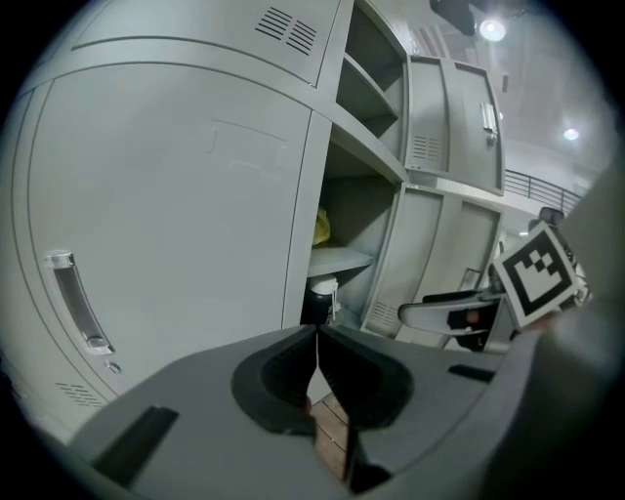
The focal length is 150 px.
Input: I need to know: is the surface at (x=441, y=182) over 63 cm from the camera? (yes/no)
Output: no
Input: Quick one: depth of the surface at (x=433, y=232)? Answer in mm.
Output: 281 mm
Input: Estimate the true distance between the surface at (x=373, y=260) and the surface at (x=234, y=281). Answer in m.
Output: 0.380 m
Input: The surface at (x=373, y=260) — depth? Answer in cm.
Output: 41.6 cm
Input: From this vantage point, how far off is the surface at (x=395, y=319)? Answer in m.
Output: 0.355 m
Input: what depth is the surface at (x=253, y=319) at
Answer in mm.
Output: 153 mm
